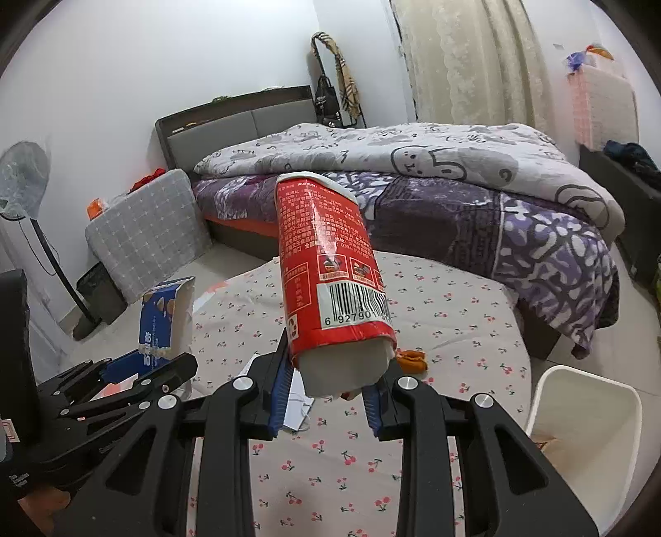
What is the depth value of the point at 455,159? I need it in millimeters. That's 499 millimeters.
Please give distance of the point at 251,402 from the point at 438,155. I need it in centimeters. roughly 63.6 centimeters
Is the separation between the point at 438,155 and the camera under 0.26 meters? no
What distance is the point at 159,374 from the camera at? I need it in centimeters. Depth: 12.7 centimeters.
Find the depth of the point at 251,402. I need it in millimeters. I'd estimate 72 millimeters.
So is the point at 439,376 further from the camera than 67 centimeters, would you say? no
